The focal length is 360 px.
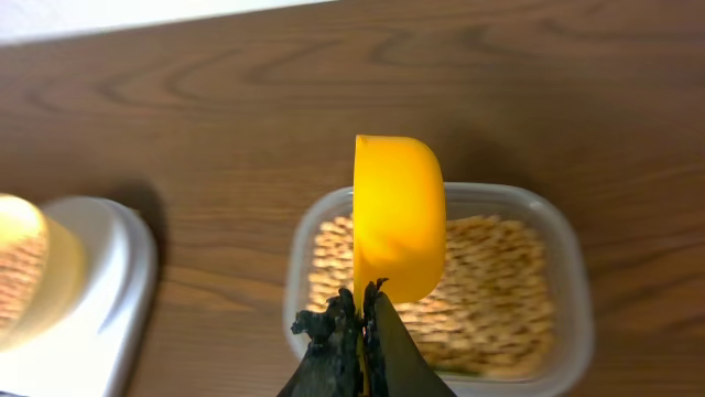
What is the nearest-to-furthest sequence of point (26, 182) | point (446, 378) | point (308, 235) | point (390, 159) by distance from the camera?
point (390, 159), point (446, 378), point (308, 235), point (26, 182)

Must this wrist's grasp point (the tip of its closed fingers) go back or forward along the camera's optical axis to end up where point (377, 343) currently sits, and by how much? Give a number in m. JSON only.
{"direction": "back", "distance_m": 0.025}

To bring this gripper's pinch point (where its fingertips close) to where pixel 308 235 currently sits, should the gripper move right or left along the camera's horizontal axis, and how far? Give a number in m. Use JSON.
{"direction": "left", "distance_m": 0.025}

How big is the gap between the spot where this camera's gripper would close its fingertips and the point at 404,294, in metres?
0.029

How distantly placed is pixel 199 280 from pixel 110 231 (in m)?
0.083

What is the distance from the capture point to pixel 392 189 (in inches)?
4.37

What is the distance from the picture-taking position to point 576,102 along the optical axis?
1.004ft

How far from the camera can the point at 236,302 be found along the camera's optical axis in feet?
0.951

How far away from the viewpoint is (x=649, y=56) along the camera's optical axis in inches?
12.23

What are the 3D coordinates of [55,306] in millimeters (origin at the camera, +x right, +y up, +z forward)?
(-211, -78, 254)

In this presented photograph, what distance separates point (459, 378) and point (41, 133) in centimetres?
51.6

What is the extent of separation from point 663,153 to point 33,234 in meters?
0.512

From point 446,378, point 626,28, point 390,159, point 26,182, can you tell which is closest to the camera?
point 390,159

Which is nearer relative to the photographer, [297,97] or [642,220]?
[642,220]

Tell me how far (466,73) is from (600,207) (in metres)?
0.165

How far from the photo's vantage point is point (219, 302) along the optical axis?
0.960 ft

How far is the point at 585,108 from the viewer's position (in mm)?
302

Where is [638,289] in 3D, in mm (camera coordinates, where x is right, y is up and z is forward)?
(196, -63, 239)

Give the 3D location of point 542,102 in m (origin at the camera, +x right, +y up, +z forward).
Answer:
(0.170, 0.083, 0.312)

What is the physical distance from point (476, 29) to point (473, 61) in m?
0.042

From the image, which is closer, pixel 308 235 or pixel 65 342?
pixel 308 235

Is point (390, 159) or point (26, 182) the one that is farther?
point (26, 182)

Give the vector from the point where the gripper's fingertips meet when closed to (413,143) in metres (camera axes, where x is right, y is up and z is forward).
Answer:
(0.023, 0.053, 0.031)

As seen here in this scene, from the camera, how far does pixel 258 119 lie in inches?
14.41

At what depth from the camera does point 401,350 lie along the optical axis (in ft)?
0.220

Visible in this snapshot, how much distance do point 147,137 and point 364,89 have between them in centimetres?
24.0

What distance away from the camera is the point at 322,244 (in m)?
0.231
